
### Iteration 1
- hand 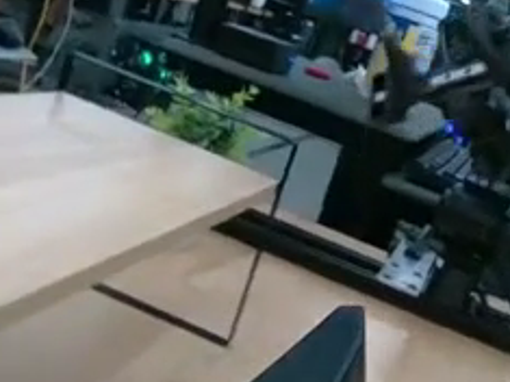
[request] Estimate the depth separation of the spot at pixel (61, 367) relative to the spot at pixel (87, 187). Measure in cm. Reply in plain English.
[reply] Something like 9.3 cm.
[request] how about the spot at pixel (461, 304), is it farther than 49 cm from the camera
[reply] Yes
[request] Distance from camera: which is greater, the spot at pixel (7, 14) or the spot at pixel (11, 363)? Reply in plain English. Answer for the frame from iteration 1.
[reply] The spot at pixel (7, 14) is further away.

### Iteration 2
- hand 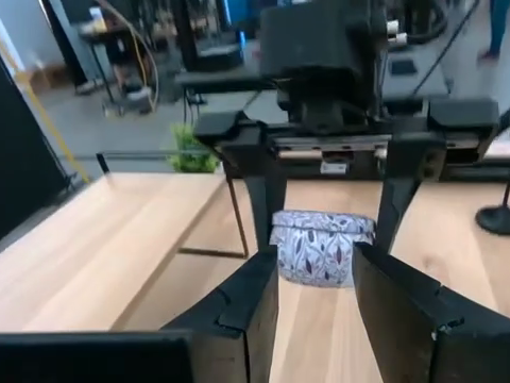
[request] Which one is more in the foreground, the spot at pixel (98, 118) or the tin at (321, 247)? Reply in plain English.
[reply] The tin at (321, 247) is nearer the lens.
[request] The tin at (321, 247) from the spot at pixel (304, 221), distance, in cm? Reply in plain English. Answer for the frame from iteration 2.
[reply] The distance is about 1.6 cm.

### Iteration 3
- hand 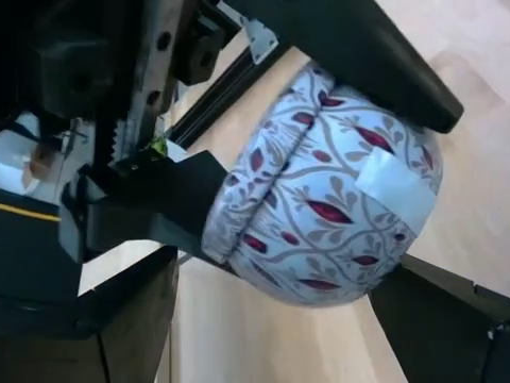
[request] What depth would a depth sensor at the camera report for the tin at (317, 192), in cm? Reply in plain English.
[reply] Roughly 6.6 cm from the viewpoint.

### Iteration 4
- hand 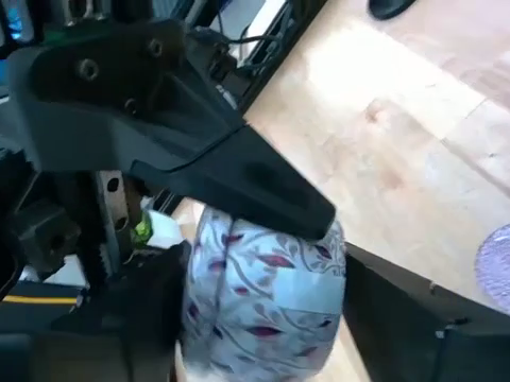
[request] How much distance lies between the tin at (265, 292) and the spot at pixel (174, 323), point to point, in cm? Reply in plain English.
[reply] My estimate is 2.6 cm.
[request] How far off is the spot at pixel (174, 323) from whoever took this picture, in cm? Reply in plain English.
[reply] Looks like 8.7 cm.
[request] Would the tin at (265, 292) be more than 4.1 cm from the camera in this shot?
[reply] Yes
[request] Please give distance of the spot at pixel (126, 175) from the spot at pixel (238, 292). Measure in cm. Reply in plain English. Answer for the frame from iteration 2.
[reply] 47.6 cm

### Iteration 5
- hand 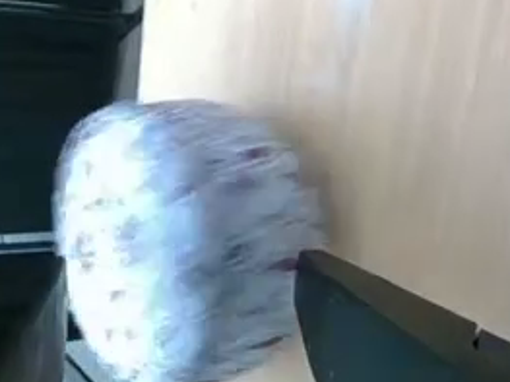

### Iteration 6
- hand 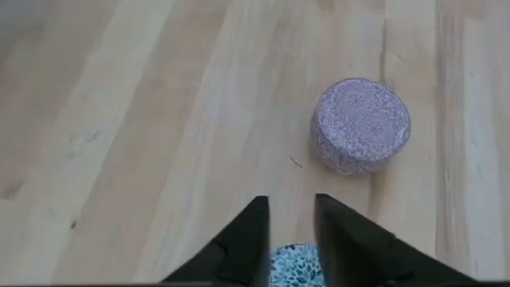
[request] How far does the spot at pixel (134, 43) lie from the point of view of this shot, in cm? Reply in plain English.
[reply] About 29.0 cm.
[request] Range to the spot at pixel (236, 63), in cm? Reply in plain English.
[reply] The depth is 28.7 cm.
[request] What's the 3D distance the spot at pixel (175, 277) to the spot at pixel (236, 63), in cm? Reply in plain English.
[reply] ~24.3 cm
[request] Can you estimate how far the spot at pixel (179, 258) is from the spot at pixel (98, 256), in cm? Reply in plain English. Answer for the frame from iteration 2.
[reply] 21.7 cm or so.
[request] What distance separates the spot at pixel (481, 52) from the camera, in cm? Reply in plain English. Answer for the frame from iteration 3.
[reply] Roughly 32.4 cm.
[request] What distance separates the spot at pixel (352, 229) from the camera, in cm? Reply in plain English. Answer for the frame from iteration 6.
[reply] Somewhere near 7.9 cm.
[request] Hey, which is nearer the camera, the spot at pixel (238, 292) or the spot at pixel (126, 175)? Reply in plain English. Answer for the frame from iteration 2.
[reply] Closer: the spot at pixel (238, 292)
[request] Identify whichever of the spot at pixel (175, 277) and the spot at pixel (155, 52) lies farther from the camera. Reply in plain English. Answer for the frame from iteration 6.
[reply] The spot at pixel (155, 52).
